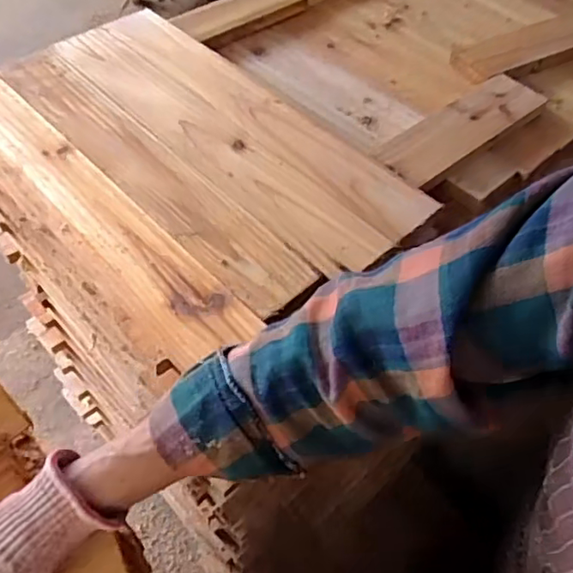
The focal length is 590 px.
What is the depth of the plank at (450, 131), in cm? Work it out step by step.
Edges: (395, 173), (528, 86)
Real span ~ 18.1 cm
Apparent span = sqrt((528 - 395)**2 + (173 - 86)**2) = 159 px
Depth = focal length * real span / apparent span = 590 * 18.1 / 159 = 67.2 cm
